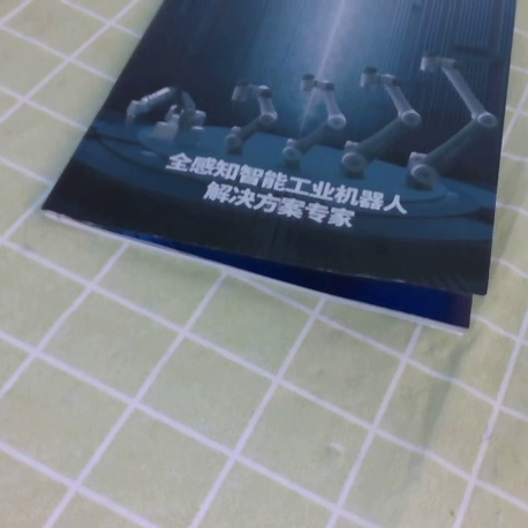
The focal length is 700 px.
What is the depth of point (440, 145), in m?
0.398
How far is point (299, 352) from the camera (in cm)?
32.7
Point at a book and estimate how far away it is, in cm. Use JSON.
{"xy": [306, 143], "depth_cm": 38.3}
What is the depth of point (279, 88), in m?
0.404
